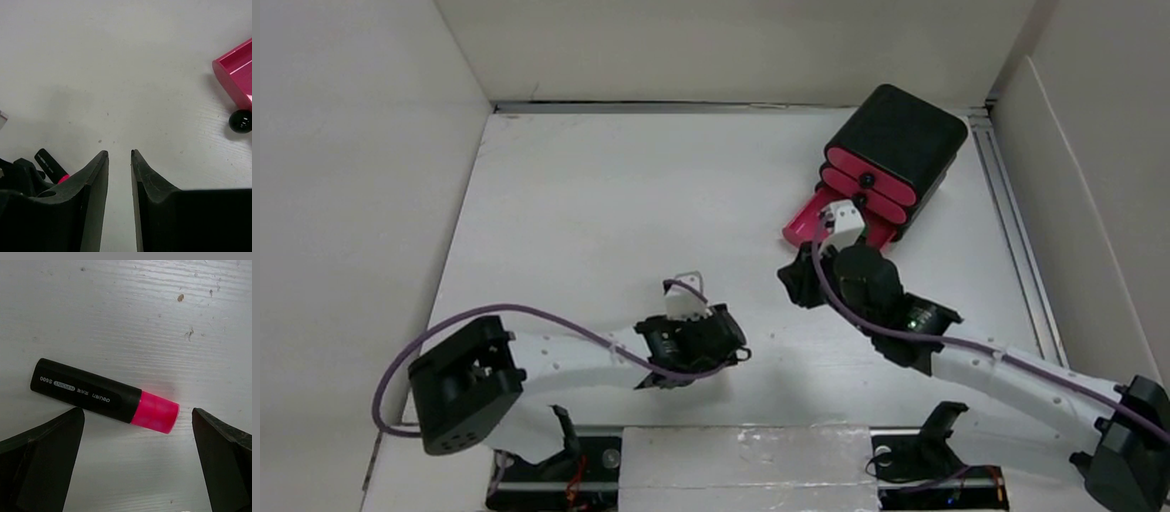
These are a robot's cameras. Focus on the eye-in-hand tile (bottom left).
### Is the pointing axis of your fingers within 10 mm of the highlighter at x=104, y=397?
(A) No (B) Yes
A

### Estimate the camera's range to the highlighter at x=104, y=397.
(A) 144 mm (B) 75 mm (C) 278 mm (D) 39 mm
A

